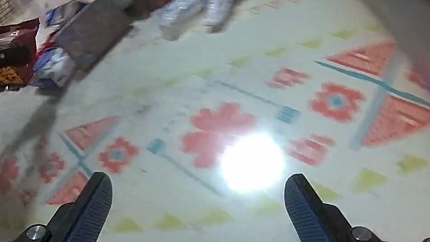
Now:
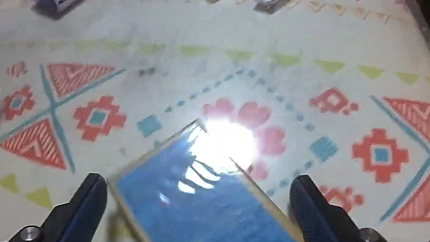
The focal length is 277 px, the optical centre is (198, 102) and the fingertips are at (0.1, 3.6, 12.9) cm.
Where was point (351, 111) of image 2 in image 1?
[301, 79]
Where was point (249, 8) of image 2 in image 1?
[203, 33]
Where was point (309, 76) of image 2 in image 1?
[262, 66]
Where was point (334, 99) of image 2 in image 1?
[286, 75]
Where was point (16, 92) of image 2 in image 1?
[47, 160]
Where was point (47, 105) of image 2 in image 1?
[76, 160]
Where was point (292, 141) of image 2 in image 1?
[262, 118]
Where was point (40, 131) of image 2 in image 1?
[76, 180]
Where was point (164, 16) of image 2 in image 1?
[141, 63]
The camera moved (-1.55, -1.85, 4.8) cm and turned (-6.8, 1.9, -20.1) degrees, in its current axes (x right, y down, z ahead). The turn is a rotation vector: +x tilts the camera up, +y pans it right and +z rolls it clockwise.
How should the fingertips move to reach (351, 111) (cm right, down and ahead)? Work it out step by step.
Match in image 1: (301, 79)
Lens distortion: too large to triangulate
Depth by eye ~ 14.6 cm
Right of the camera ~ 9.1 cm
Down from the camera ~ 0.5 cm
Offset = (right, down, depth) - fingertips = (9.1, 0.5, 14.6) - (0.1, 3.6, 12.9) = (9.0, -3.1, 1.7) cm
Is that point where the fingertips would close? no
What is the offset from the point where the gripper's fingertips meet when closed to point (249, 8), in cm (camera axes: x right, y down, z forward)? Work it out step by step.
Match in image 1: (203, 33)
Lens distortion: small
Corrected for the turn = (203, 33) rotated by (6.8, -1.9, 20.1) degrees = (224, 2)
Parallax in x = 224 - 249 = -25 px
Pixels from centre = 224 - 198 = 26 px
Depth = (focal length * move right - pixels from centre * move ahead) / parallax = (277 * (-1.55) - 26 * 4.8) / (-25) = (-429.35 - 124.8) / (-25) = -554.15 / (-25) = 22.2 cm
Right of the camera ~ 4.3 cm
Down from the camera ~ -8.0 cm
Offset = (right, down, depth) - fingertips = (4.3, -8.0, 22.2) - (0.1, 3.6, 12.9) = (4.2, -11.6, 9.3) cm
Is that point where the fingertips would close? no
